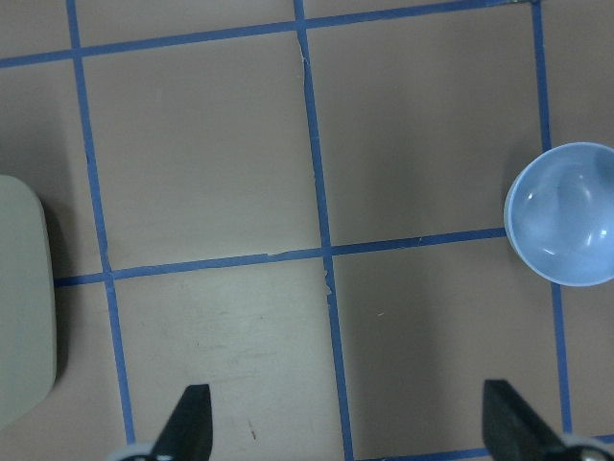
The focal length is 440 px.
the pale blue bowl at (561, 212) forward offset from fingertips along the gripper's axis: 0.31m
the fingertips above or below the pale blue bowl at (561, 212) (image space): below
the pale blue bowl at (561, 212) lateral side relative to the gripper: right
